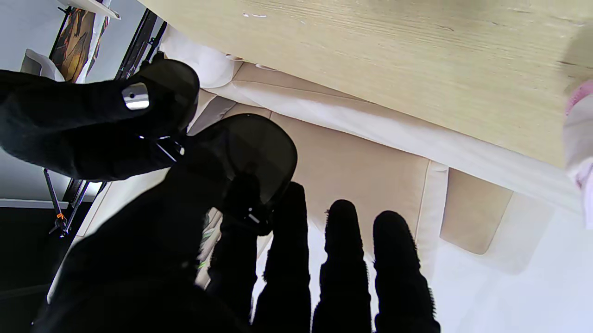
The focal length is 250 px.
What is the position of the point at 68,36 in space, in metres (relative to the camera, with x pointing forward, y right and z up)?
(2.275, -1.995, 1.230)

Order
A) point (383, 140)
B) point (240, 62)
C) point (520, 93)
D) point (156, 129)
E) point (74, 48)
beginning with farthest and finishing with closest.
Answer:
1. point (74, 48)
2. point (240, 62)
3. point (383, 140)
4. point (520, 93)
5. point (156, 129)

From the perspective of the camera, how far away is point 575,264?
333 mm

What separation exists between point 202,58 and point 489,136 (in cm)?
92.8

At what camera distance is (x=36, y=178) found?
2.728m

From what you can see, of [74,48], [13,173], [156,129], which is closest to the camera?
[156,129]

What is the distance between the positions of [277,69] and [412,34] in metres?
0.467

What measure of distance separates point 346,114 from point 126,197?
0.754 m

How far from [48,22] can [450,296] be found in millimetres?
3465

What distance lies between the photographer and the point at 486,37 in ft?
0.764

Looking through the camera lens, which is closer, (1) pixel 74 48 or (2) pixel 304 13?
(2) pixel 304 13

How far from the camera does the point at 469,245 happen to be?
39.1 centimetres

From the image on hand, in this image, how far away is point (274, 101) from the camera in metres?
0.679

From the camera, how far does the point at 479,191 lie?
405mm

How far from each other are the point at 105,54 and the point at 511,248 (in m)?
3.432

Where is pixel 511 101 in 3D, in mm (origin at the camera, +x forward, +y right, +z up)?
(302, 271, 85)

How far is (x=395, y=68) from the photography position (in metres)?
0.371

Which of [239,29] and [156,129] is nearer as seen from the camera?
[156,129]

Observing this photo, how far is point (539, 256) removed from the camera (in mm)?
351

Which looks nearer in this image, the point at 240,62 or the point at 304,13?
the point at 304,13

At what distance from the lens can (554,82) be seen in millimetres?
239

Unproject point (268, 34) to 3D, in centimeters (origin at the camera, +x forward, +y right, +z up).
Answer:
(50.2, -3.8, 27.2)

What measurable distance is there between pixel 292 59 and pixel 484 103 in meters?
0.380
